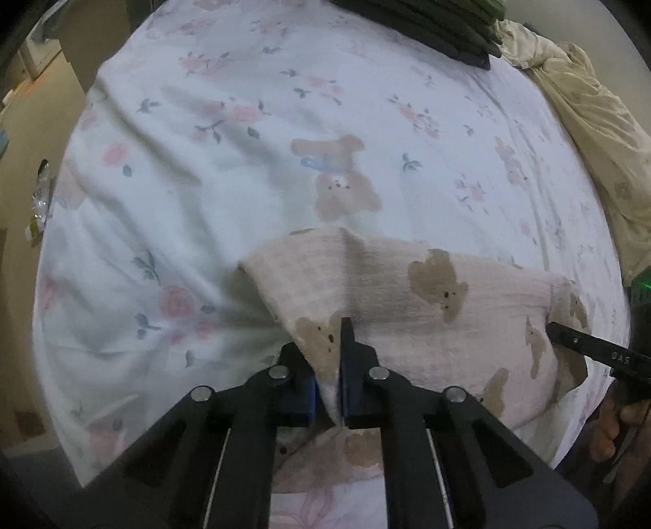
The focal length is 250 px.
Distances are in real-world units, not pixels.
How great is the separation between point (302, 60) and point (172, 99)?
0.103 m

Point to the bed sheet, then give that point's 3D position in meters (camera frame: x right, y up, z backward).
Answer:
(243, 162), at (-0.041, 0.050, -0.114)

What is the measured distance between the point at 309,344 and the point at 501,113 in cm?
37.4

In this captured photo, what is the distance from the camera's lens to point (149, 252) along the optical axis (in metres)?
0.088

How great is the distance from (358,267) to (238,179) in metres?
0.071

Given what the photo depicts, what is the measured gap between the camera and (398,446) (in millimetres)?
47

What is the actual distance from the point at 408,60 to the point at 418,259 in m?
0.240

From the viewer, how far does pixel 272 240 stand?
11.0cm

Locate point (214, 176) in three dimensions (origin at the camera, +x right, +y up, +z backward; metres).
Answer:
(-0.053, 0.041, -0.107)

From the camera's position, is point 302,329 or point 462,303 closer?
point 302,329

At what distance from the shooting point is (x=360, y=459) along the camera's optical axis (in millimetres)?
99

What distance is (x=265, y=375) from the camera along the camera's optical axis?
7.4cm

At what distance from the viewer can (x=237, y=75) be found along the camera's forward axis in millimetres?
126

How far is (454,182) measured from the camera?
0.158 meters

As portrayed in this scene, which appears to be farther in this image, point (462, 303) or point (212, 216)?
point (462, 303)

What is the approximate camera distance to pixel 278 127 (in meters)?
0.124

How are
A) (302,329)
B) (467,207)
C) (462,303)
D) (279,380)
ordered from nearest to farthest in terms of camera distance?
(279,380), (302,329), (462,303), (467,207)

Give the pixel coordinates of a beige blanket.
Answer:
(589, 134)

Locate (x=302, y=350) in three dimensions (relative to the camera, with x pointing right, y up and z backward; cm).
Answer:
(-0.8, -3.3, -8.8)
